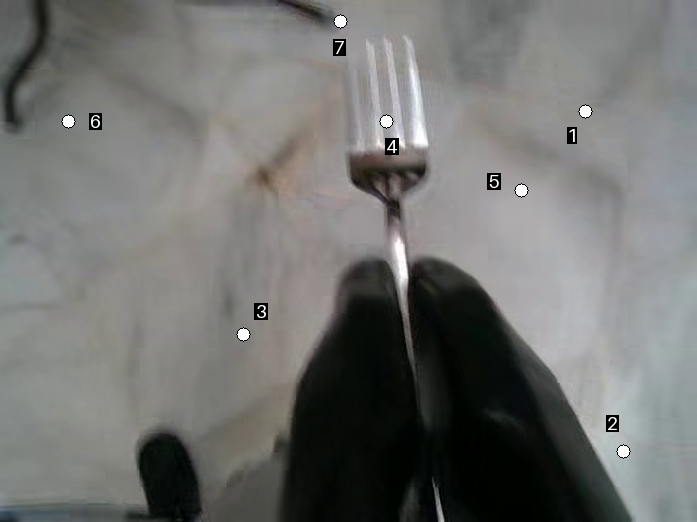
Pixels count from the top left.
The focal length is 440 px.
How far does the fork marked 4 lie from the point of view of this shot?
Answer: ~11.7 cm
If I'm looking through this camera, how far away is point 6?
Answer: ~86.2 cm
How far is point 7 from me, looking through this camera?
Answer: ~81.1 cm
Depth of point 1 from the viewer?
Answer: ~75.7 cm
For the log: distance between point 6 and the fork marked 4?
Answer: ~96.1 cm
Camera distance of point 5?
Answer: ~71.5 cm
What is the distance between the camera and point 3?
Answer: ~69.4 cm
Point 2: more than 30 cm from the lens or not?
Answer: Yes
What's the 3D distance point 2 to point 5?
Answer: ~40.2 cm
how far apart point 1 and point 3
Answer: ~69.8 cm
